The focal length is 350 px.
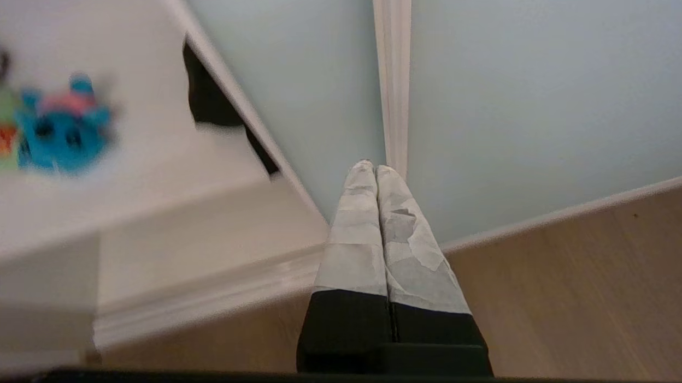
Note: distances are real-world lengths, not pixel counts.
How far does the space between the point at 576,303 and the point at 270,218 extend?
2.977 ft

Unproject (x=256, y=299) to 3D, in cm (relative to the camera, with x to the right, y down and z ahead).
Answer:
(-24.4, 31.4, 101.0)

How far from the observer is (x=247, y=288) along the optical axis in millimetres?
1026

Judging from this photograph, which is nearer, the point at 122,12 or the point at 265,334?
the point at 122,12

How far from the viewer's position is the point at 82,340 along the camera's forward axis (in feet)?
3.062

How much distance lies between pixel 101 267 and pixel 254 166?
30.08 inches

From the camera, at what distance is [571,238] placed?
1.012m

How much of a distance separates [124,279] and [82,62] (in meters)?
0.656

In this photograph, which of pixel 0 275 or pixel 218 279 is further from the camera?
pixel 218 279

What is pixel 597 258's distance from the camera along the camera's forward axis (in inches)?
38.35

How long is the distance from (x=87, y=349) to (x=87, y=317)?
0.281 feet

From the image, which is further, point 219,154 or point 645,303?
point 645,303

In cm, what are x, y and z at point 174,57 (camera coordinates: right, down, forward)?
(-37.1, -30.0, 77.3)

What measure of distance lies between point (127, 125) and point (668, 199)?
143.4 centimetres

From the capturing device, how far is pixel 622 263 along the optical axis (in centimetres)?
95.7

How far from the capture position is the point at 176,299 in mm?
1046

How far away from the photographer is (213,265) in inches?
42.14

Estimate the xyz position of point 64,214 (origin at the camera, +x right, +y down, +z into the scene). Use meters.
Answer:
(-0.521, 0.043, 0.650)

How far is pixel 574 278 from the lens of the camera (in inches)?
37.90

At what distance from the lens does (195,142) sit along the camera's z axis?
670 millimetres

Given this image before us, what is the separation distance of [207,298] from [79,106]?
617 millimetres
